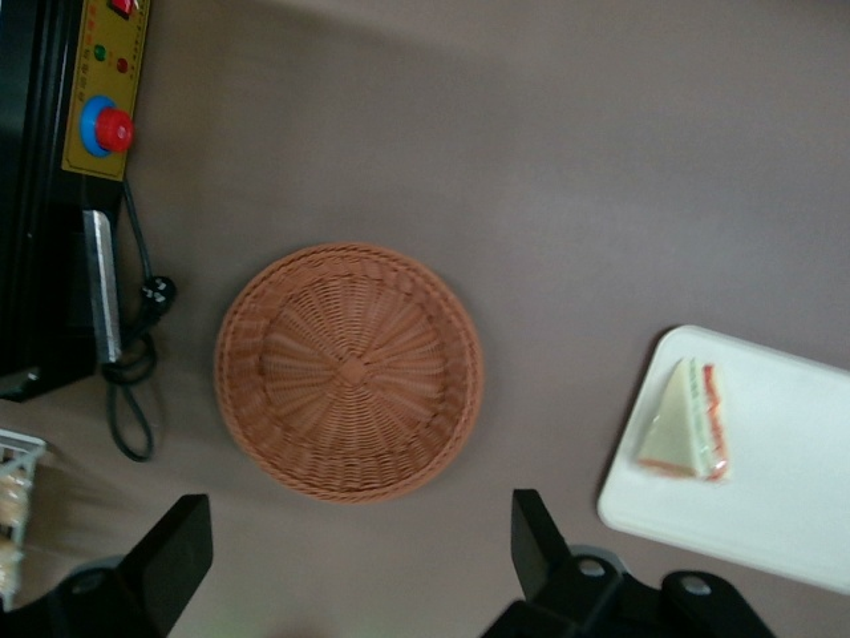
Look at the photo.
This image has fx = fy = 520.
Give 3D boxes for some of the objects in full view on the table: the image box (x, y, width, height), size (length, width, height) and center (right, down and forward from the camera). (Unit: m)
1. brown wicker basket: [215, 243, 268, 259], [0.286, 0.285, 0.051], [-0.083, 0.062, 0.592] m

